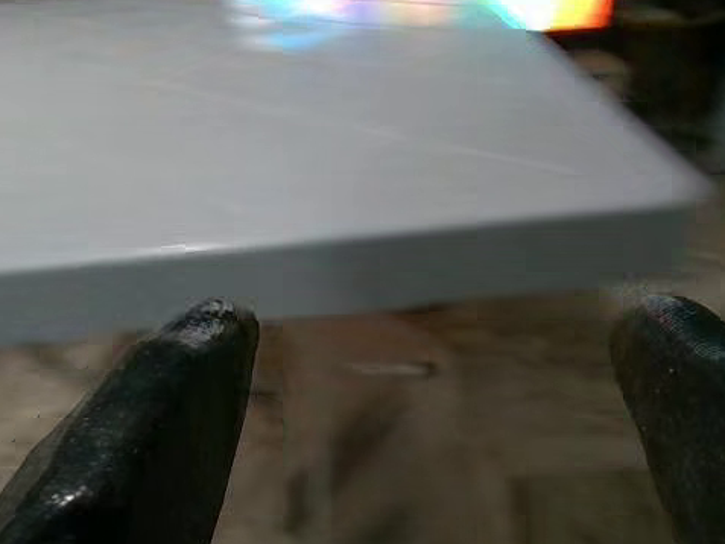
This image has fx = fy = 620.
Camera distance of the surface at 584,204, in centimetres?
25.9 centimetres
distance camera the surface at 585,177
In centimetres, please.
28.0 centimetres
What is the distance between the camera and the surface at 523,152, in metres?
0.314 metres
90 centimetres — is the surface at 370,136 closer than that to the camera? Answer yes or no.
yes
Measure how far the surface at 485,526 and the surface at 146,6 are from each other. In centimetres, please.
87.3 centimetres
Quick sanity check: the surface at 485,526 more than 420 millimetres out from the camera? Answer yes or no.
yes
